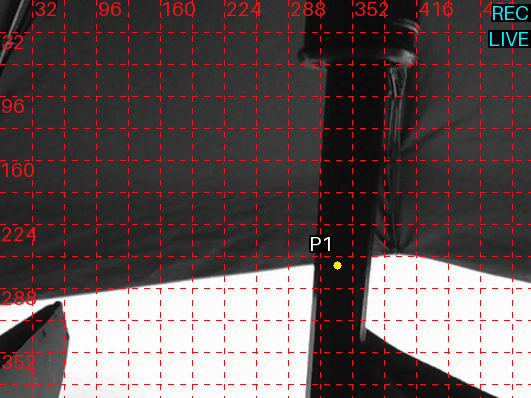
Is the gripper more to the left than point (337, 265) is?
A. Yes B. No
A
